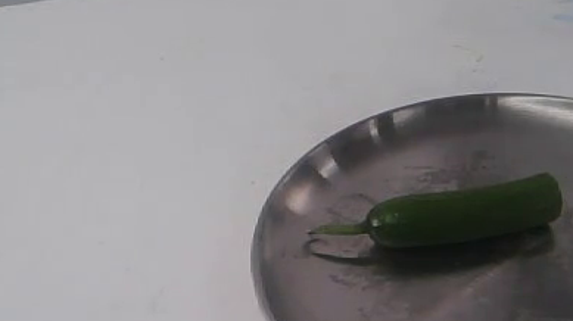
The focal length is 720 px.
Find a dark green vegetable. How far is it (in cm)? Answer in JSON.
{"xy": [467, 214], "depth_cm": 35.9}
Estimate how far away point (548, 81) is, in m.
0.489
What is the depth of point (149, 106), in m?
0.503
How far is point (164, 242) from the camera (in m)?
0.382
